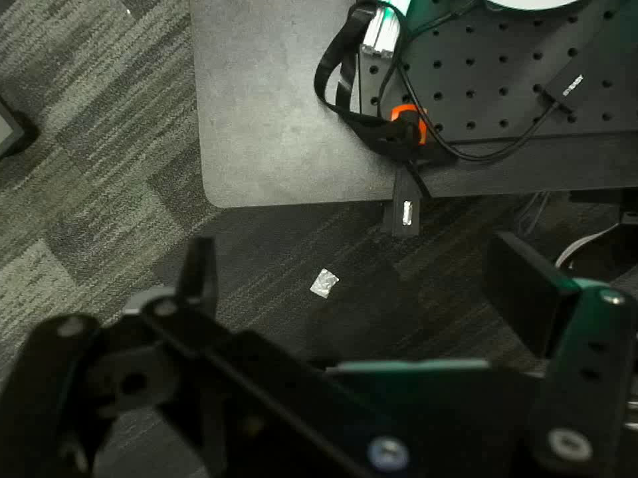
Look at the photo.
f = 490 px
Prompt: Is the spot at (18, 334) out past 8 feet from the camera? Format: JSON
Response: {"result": false}

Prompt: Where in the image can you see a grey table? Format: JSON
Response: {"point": [280, 120]}

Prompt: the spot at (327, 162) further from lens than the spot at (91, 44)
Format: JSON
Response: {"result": false}

